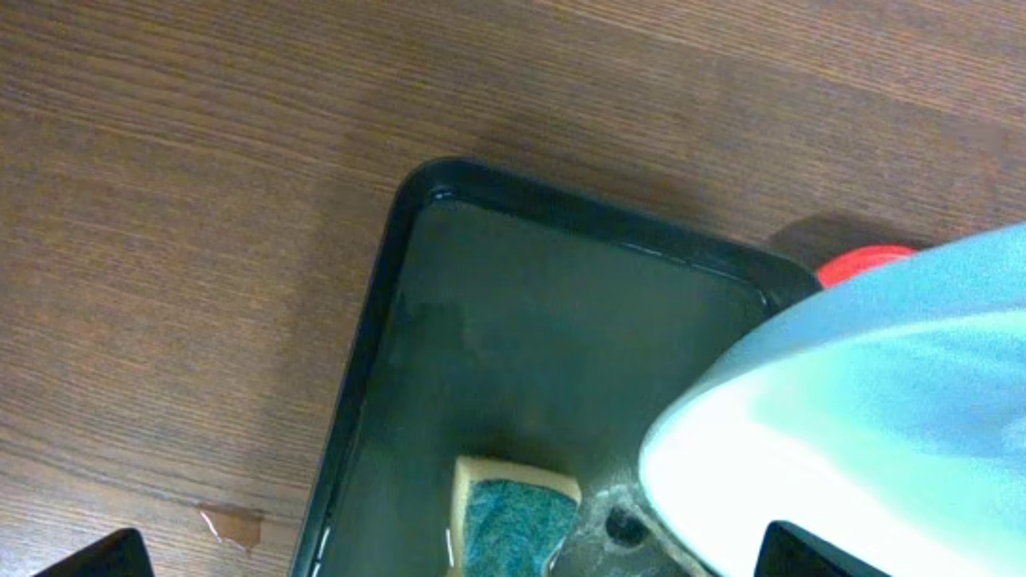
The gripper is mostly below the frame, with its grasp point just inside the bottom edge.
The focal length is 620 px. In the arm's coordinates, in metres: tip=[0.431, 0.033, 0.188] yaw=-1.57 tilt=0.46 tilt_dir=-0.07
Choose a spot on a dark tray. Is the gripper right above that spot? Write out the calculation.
Dark tray: pixel (556, 309)
Going straight down, the gripper lands at: (443, 413)
Error right in the picture: about 0.052 m
Error up in the picture: about 0.050 m
Picture right, in the arm's axes = (cos(yaw), sin(yaw)) = (cos(-1.57), sin(-1.57)) = (0.001, -1.000)
Picture up, in the arm's axes = (-sin(yaw), cos(yaw)) = (1.000, 0.001)
Move = error right * picture right + error up * picture up = 0.052 * (0.001, -1.000) + 0.050 * (1.000, 0.001) = (0.050, -0.052) m
New position = tip + move = (0.431, 0.033) + (0.050, -0.052) = (0.481, -0.019) m
Length of the move = sqrt(0.050^2 + (-0.052)^2) = 0.072 m
Lined up (within 0.02 m)? 0.072 >= 0.02, so no
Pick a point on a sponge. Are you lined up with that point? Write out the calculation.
Sponge: pixel (514, 500)
Going straight down, the gripper lands at: (443, 413)
Error right in the picture: about 0.031 m
Error up in the picture: about -0.034 m
Picture right, in the arm's axes = (cos(yaw), sin(yaw)) = (cos(-1.57), sin(-1.57)) = (0.001, -1.000)
Picture up, in the arm's axes = (-sin(yaw), cos(yaw)) = (1.000, 0.001)
Move = error right * picture right + error up * picture up = 0.031 * (0.001, -1.000) + (-0.034) * (1.000, 0.001) = (-0.034, -0.031) m
New position = tip + move = (0.431, 0.033) + (-0.034, -0.031) = (0.397, 0.002) m
Length of the move = sqrt((-0.034)^2 + (-0.031)^2) = 0.046 m
Lined up (within 0.02 m)? 0.046 >= 0.02, so no
